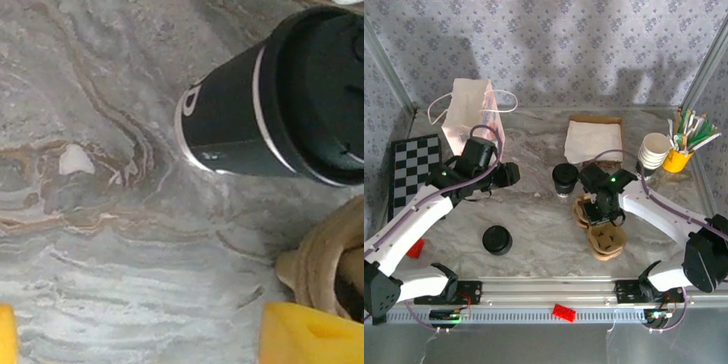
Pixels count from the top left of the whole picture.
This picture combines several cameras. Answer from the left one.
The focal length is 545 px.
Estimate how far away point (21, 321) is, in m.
0.289
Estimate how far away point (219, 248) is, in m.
0.348
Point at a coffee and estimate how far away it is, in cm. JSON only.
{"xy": [303, 96], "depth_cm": 23.8}
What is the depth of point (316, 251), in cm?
31.3
